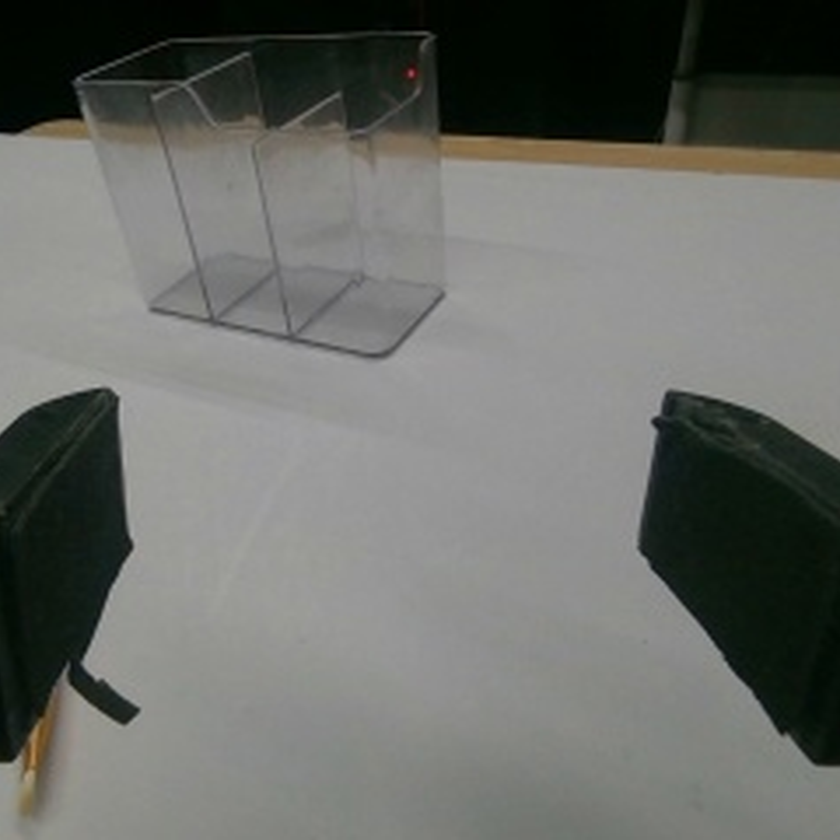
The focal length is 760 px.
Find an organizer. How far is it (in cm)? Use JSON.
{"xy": [267, 134], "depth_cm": 24.9}
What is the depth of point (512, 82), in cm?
164.6
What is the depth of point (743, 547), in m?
0.084
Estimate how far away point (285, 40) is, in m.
0.293
